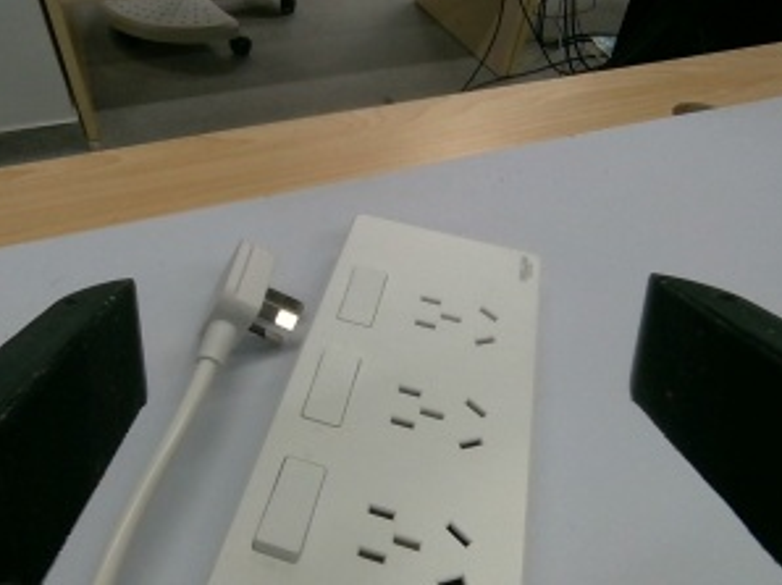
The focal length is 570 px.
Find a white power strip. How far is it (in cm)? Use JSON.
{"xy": [384, 499], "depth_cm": 17.4}
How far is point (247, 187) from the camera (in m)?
0.34
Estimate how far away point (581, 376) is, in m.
0.24
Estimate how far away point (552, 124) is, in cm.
41.0
